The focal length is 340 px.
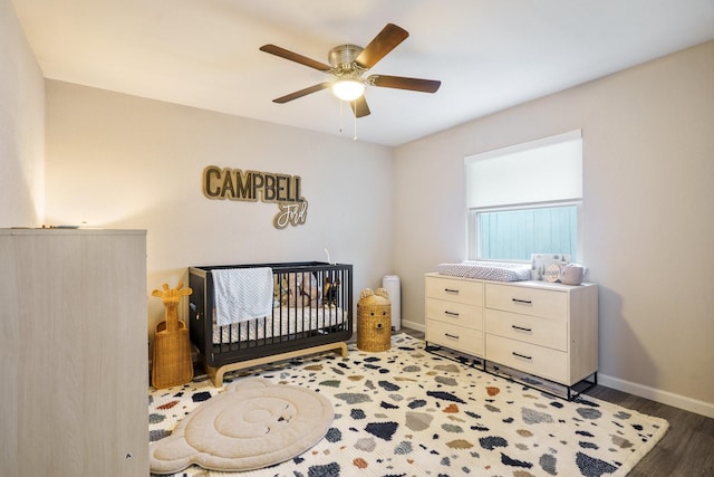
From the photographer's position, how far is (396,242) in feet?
14.9

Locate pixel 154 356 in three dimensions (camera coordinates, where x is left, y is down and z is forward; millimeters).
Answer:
(1573, 919, 2635)

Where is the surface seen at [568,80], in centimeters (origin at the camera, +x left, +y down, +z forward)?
(-165, -123, 265)

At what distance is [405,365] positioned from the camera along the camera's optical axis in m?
3.01

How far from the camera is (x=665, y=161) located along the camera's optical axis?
234cm

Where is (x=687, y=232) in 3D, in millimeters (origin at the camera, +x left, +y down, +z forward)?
(-2193, -37, 2248)

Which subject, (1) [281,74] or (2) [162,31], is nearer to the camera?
(2) [162,31]

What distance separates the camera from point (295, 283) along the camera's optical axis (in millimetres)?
3076

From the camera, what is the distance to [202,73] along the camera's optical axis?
2492 mm

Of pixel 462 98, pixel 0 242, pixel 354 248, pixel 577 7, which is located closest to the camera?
pixel 0 242

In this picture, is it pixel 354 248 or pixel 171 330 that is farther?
pixel 354 248

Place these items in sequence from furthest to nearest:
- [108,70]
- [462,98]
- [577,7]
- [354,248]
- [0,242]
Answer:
[354,248], [462,98], [108,70], [577,7], [0,242]

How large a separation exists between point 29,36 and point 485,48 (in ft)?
9.17

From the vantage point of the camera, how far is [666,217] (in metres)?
2.33

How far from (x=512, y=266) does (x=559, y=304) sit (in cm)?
72

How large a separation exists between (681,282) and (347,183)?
3112 millimetres

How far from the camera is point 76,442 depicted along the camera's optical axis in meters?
1.09

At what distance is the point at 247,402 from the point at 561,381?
7.22 feet

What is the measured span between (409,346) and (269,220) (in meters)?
1.98

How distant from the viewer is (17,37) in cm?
186

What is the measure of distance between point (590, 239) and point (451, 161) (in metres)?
1.62

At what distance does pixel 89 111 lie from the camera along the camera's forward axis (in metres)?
2.72
